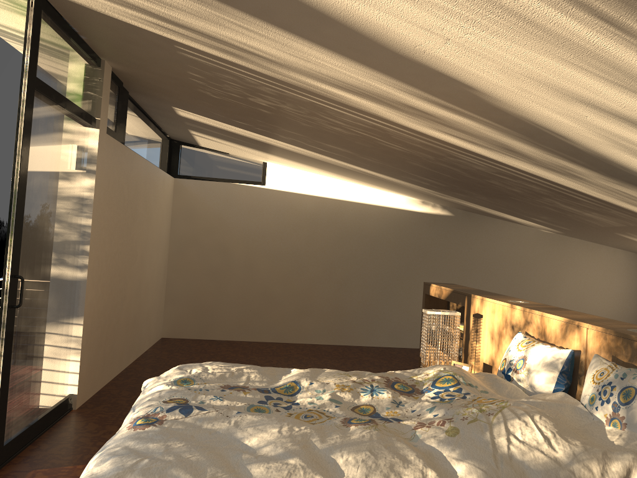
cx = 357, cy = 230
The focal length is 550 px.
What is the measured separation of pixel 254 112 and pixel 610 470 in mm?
3663

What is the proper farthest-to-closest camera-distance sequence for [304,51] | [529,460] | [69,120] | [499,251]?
[499,251] > [69,120] > [304,51] > [529,460]

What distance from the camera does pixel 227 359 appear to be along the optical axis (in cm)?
579

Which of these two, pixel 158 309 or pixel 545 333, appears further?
pixel 158 309

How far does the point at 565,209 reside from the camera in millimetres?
5648

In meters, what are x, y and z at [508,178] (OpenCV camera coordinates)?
(1.32, -0.46, 4.79)

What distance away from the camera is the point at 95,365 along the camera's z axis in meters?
4.21

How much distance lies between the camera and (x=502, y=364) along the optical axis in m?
3.03

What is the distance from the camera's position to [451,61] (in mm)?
2570

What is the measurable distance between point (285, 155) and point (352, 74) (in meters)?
3.25

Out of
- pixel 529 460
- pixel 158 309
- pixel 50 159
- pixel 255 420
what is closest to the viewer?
pixel 529 460

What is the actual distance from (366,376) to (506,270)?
5.14 meters

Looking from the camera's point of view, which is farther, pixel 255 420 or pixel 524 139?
pixel 524 139

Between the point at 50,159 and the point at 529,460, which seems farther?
the point at 50,159

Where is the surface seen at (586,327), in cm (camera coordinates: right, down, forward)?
(109, 46, 262)

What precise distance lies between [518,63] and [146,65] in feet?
8.58

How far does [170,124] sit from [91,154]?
2150 millimetres

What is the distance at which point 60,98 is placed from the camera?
3.25 metres

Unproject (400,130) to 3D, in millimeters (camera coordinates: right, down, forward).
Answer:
(321, -731, 4007)

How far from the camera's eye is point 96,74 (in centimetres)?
385

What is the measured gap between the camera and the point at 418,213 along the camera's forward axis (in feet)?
24.0

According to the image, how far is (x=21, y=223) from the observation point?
287 cm

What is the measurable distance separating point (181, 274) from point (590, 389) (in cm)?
559
